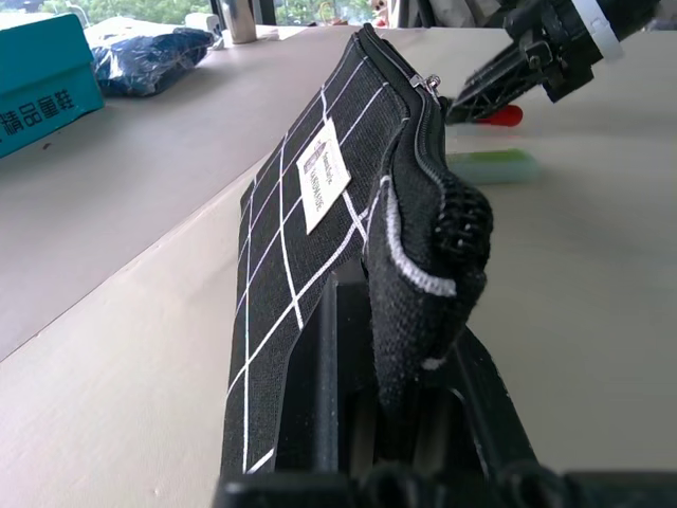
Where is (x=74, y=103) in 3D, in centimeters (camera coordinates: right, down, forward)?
(-24.7, -14.6, 38.4)

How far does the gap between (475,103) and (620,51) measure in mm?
85

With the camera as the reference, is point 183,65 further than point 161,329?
Yes

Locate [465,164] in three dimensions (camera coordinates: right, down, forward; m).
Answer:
(0.077, -0.057, 0.252)

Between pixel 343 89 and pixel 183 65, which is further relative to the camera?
pixel 183 65

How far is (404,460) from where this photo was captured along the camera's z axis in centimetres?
6.5

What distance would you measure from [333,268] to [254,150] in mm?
221

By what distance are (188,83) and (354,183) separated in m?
0.424

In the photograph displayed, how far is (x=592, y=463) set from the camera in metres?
0.126

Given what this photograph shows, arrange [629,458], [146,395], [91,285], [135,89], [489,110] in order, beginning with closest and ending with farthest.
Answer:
[629,458] → [146,395] → [91,285] → [489,110] → [135,89]

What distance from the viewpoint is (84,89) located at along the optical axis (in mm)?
393

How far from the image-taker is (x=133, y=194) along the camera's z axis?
273mm

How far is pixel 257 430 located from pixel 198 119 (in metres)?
0.332

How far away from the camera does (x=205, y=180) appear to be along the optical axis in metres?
0.281

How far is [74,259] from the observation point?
8.71 inches

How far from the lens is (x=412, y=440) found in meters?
0.063

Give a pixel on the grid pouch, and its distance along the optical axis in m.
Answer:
(318, 242), 0.132 m

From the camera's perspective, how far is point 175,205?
0.258 meters
